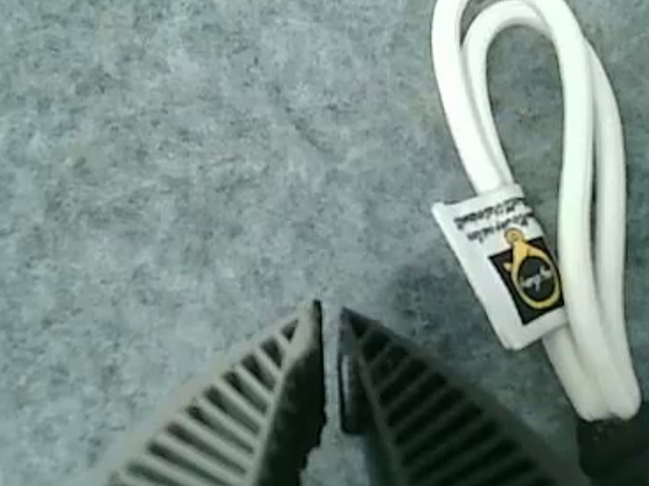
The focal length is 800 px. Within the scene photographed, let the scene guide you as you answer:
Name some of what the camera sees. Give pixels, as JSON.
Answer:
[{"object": "looped white cord", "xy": [552, 200]}]

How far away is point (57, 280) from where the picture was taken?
0.182 m

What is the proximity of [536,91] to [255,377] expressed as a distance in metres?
0.109

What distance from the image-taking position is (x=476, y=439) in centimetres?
9.7

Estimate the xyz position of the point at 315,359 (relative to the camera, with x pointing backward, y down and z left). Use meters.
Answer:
(-0.127, 0.019, 0.001)

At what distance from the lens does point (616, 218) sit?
0.168 meters

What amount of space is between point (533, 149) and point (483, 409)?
100 mm

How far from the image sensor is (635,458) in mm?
153

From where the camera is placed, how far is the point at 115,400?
175 mm

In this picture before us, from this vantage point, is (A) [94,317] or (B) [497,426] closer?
(B) [497,426]

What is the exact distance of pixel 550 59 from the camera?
190mm

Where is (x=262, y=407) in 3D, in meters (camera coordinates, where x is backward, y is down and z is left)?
(-0.109, 0.022, 0.008)

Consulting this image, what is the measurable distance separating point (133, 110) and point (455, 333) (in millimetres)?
89

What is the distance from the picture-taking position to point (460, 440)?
0.098m

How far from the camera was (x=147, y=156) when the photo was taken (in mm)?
186

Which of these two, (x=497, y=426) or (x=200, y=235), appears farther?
(x=200, y=235)
